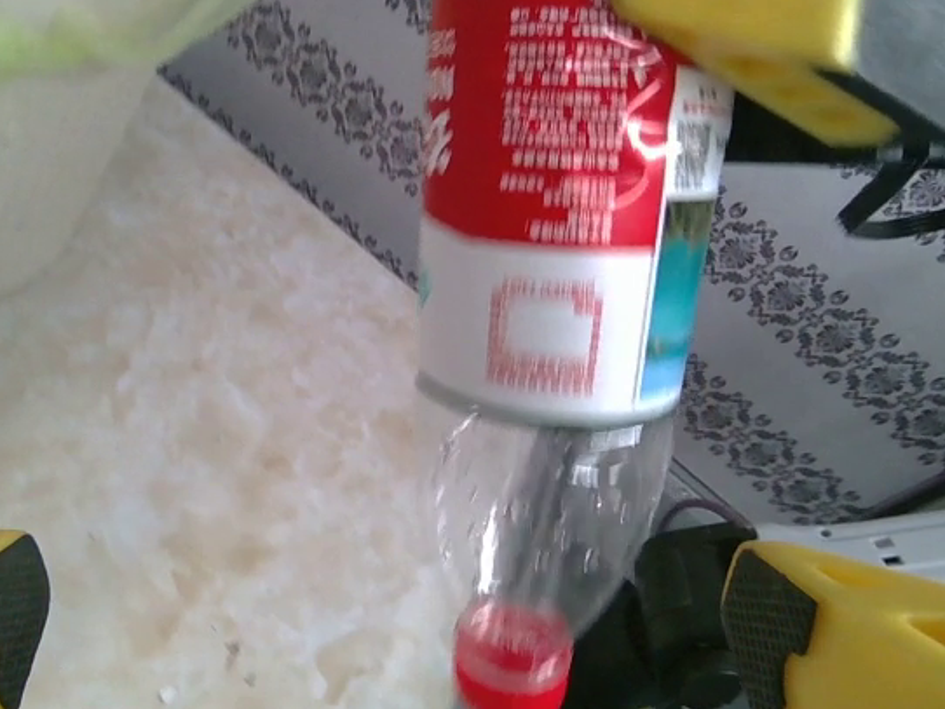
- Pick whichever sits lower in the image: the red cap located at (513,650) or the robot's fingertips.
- the red cap located at (513,650)
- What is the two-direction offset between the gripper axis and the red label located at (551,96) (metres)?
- 0.031 m to the right, then 0.054 m up
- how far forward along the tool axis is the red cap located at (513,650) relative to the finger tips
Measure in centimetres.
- 5.5 cm
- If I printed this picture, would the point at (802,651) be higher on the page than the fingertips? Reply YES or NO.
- NO
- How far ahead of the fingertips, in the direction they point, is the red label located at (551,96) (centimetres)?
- 6.4 cm
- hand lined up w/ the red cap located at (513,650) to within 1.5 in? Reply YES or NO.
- NO
